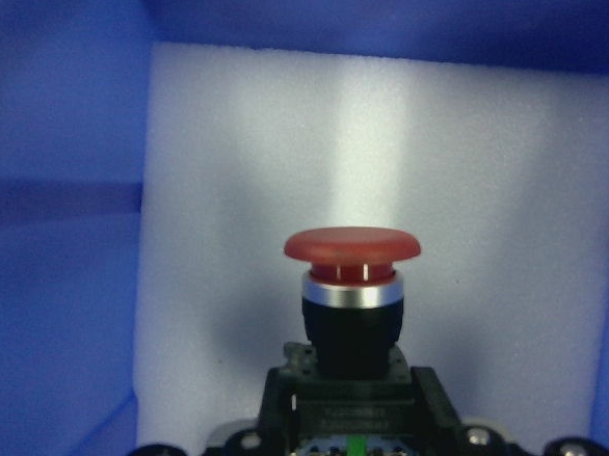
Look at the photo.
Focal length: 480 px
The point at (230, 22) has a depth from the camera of 7 inches.
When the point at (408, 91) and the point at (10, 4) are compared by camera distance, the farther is the point at (408, 91).
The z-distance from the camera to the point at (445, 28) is 6 inches.
